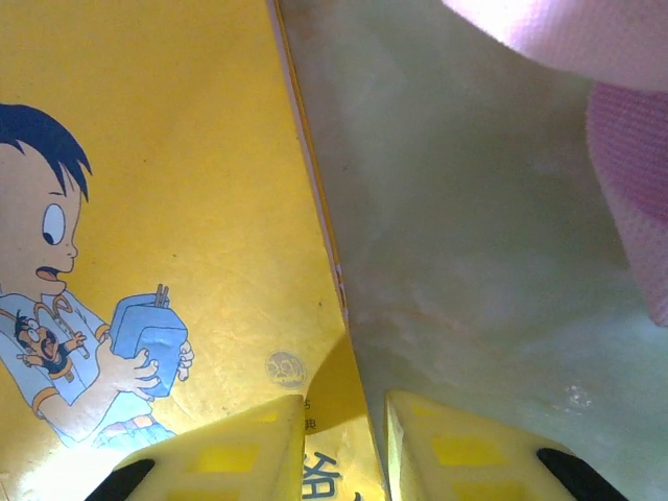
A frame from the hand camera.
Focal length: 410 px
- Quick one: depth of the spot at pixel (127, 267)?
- Its depth is about 99 mm.
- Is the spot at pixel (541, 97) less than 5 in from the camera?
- Yep
